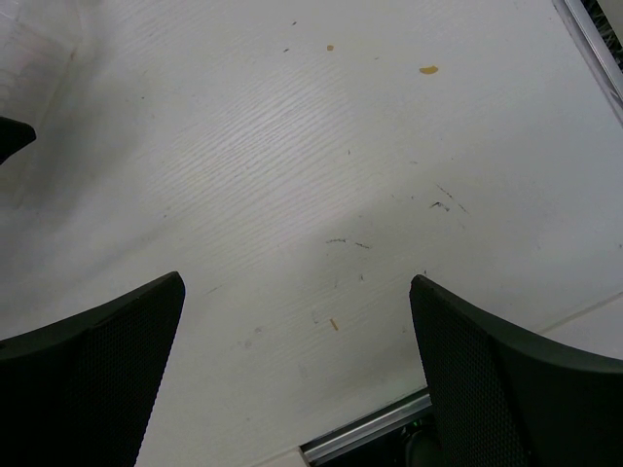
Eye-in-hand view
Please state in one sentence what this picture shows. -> The picture shows a pale, scuffed surface with metallic edging, viewed from above between two dark gripper fingers.
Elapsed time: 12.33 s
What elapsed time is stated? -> 12.33 s
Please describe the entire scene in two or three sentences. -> A whitish surface with faint linear texture fills most of the view and bears scattered dark scuffs and a few small orange-brown marks. Two black gripper fingers extend in from the lower left and lower right, and metallic strips are visible at the bottom and the upper right. A translucent object and a dark pointed shape are partly visible at the left edge.
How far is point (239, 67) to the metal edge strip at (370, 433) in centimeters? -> 32.5
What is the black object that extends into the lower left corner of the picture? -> A gripper finger
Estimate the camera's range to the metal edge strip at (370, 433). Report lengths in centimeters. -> 32.0
